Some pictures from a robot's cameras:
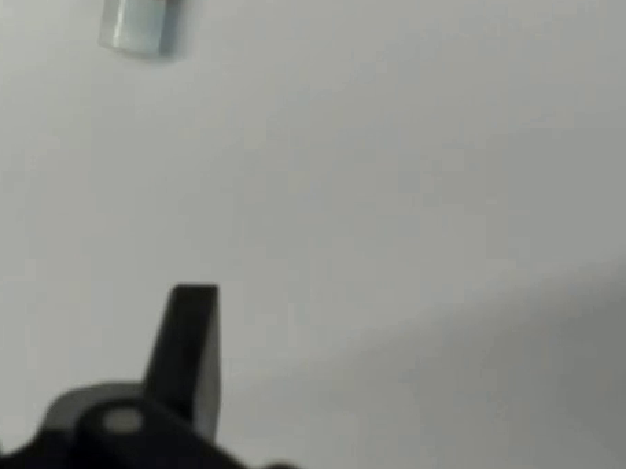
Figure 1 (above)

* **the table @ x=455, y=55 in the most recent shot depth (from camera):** 30.3 centimetres.
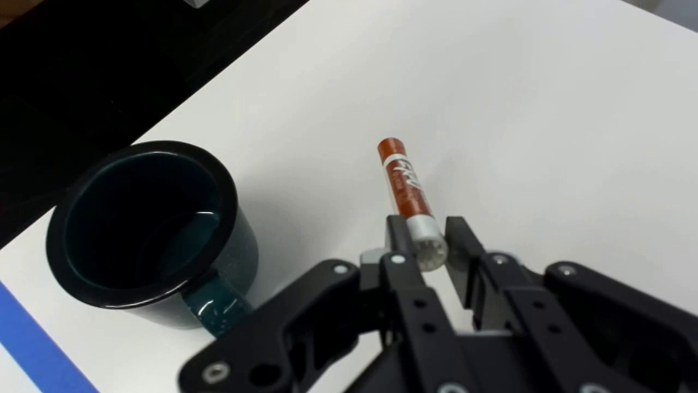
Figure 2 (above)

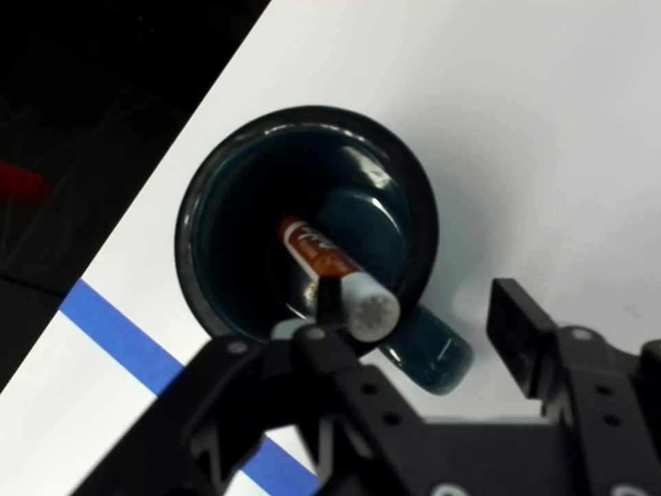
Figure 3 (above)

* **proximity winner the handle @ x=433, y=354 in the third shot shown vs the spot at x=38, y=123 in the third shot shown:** The handle @ x=433, y=354 in the third shot shown.
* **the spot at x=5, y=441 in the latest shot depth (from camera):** 30.4 centimetres.
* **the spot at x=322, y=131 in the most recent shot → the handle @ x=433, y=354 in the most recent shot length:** 9.5 centimetres.
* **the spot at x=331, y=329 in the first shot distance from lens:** 32.4 centimetres.
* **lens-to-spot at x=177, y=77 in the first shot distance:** 31.1 centimetres.
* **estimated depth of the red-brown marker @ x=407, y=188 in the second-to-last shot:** 20.1 centimetres.
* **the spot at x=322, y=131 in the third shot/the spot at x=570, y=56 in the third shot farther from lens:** The spot at x=570, y=56 in the third shot.
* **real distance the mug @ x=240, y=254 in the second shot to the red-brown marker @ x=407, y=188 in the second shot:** 11.8 centimetres.
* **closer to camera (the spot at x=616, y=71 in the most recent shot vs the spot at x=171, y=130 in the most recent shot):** The spot at x=616, y=71 in the most recent shot.
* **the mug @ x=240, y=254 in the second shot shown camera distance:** 25.2 centimetres.
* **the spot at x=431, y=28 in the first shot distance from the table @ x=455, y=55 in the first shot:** 1.1 centimetres.
